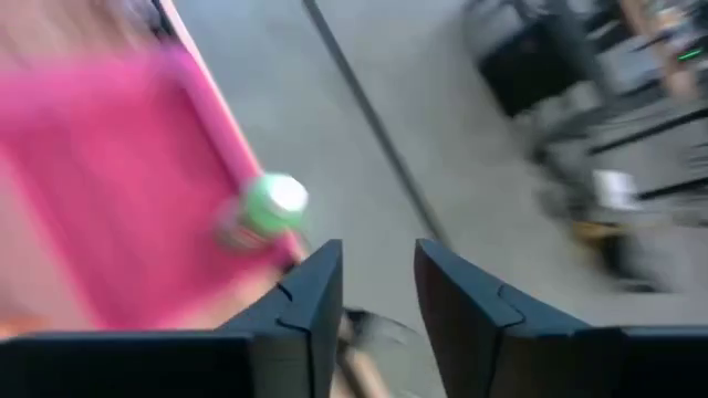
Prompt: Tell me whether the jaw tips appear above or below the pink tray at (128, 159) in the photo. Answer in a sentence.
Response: The jaw tips appear below the pink tray at (128, 159) in the photo.

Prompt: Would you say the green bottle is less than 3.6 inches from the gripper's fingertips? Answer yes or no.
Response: No

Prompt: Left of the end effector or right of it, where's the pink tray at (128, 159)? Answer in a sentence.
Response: To line up with the pink tray, the gripper must shift left.

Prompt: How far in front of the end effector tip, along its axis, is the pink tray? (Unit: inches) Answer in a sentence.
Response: Ignoring sideways offset, the pink tray is ahead of the fingertips along the approach axis by 10.9 inches.

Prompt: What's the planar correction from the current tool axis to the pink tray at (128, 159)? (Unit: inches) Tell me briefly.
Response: Shift 9.9 inches left and 1.7 inches down.

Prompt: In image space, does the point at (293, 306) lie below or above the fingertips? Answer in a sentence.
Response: The point at (293, 306) appears below the fingertips in the image.

